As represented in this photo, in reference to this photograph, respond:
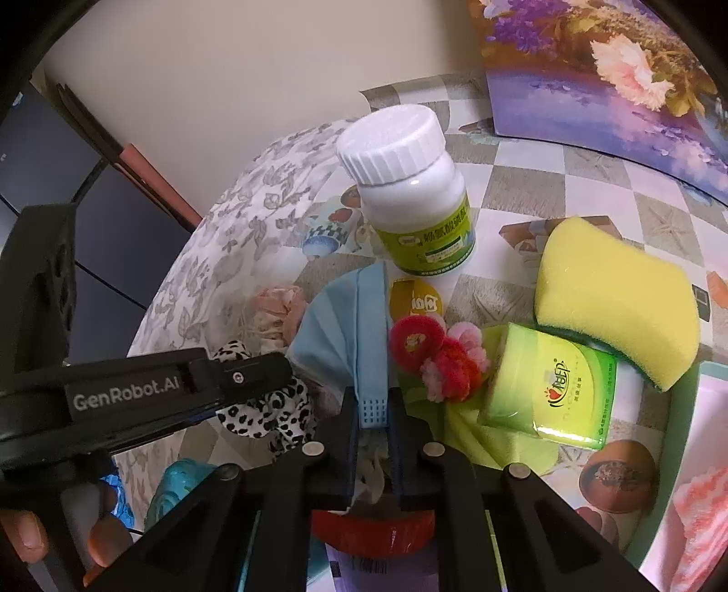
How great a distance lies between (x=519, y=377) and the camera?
10.4 centimetres

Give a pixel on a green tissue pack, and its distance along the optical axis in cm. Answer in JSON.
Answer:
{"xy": [551, 387], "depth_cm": 9.8}

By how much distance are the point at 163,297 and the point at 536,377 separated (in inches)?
19.90

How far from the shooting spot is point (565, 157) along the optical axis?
17.5 centimetres

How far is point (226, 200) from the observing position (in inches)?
16.97

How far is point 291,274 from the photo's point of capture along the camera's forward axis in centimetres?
24.3

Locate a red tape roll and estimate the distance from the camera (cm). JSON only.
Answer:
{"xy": [373, 528], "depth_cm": 8.2}

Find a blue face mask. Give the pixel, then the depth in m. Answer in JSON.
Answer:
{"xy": [346, 337], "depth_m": 0.122}

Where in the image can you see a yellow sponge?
(619, 296)

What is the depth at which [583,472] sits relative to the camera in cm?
9.4

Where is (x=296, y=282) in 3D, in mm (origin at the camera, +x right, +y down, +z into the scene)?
(-62, -33, 234)

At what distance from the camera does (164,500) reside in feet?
0.253

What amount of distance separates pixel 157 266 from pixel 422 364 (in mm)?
1359

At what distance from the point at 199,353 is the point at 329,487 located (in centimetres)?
5.3

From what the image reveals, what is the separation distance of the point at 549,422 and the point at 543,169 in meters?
0.207

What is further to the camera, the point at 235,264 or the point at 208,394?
the point at 235,264

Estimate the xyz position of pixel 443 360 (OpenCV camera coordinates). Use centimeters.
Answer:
(2.9, 1.5, 10.4)

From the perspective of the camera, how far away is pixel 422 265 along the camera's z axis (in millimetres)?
156

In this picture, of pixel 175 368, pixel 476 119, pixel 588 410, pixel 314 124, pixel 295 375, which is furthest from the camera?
pixel 314 124

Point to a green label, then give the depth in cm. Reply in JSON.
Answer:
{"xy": [428, 244], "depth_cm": 14.0}

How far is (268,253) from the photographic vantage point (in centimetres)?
27.6
